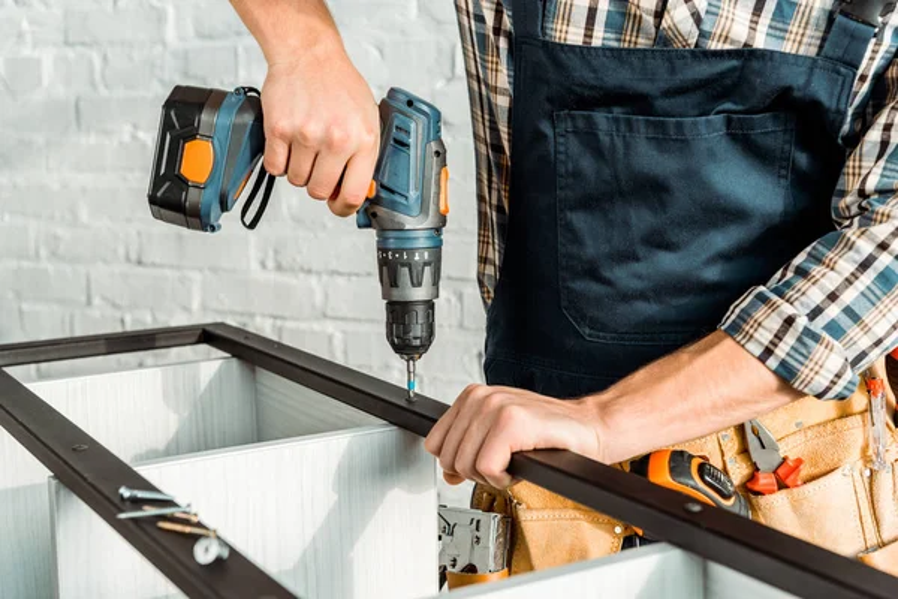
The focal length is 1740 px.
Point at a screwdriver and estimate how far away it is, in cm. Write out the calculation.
Pixel: (876, 420)
Opposite edges: (871, 370), (879, 470)
Size in the image = √((879 - 871)² + (470 - 370)²) = 100 px
Real size ≈ 9.3 cm
Depth = focal length · real size / size in the image = 1740 · 9.3 / 100 = 161.8 cm
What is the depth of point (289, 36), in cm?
170.0
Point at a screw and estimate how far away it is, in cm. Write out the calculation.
Pixel: (153, 512)
Opposite edges: (115, 517), (190, 509)
Size in the image = √((190 - 115)² + (517 - 509)²) = 75 px
Real size ≈ 5.6 cm
Depth = focal length · real size / size in the image = 1740 · 5.6 / 75 = 129.9 cm
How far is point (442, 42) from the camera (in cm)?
224.6
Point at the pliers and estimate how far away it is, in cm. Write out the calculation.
Pixel: (770, 461)
Opposite edges: (749, 421), (787, 487)
Size in the image = √((787 - 749)² + (487 - 421)²) = 76 px
Real size ≈ 7.0 cm
Depth = focal length · real size / size in the image = 1740 · 7.0 / 76 = 160.3 cm
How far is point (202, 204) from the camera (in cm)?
166.9
